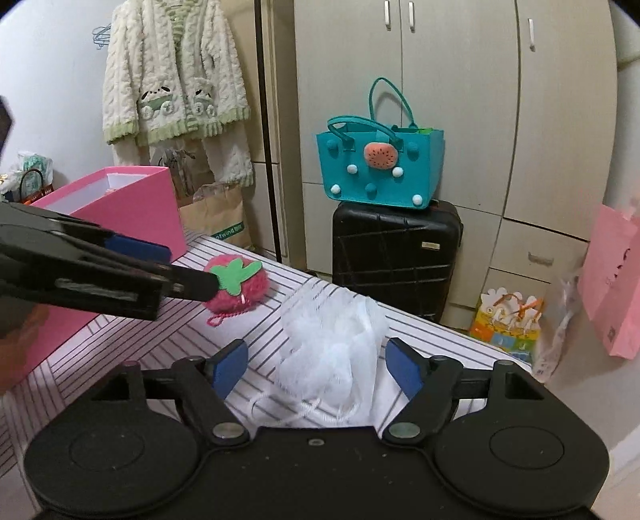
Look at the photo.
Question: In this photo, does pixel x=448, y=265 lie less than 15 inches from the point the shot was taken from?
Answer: no

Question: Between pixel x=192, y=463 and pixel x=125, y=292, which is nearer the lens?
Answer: pixel x=192, y=463

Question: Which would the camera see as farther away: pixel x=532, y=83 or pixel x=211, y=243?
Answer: pixel x=532, y=83

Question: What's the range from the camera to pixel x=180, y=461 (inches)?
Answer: 1.7

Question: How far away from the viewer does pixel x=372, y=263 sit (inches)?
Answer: 32.6

